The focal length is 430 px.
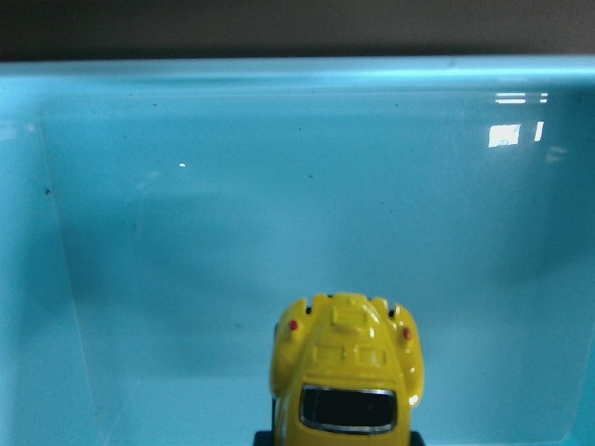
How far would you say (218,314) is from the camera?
24.1cm

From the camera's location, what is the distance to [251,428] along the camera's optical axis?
266 mm

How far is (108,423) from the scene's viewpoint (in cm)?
26.6

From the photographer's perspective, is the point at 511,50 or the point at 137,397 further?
the point at 137,397

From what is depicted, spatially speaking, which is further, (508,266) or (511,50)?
(508,266)

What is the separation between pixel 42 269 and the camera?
0.724ft

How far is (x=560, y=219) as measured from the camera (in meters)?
0.229

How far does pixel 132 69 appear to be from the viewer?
205 mm

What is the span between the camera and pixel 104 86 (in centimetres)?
20.6

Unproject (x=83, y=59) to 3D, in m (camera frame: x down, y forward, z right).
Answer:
(-0.077, 0.203, -0.102)

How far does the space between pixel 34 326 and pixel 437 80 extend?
0.777 feet

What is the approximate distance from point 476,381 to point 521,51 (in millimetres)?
186

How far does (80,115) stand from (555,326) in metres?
0.282

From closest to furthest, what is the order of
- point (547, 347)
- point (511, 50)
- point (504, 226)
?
point (511, 50) < point (504, 226) < point (547, 347)

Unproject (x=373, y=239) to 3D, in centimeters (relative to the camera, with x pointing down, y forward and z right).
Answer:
(1.0, 23.1, 4.0)

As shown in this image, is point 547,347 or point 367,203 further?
point 547,347

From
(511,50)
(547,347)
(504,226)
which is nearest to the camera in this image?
(511,50)

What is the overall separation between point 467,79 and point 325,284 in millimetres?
126

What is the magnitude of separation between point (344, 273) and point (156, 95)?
133 mm

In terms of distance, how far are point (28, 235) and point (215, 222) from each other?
3.57 inches

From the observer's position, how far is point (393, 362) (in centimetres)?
11.9

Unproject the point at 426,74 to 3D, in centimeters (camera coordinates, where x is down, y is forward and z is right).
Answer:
(-7.1, 20.6, 6.1)

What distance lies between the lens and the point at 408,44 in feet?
0.666
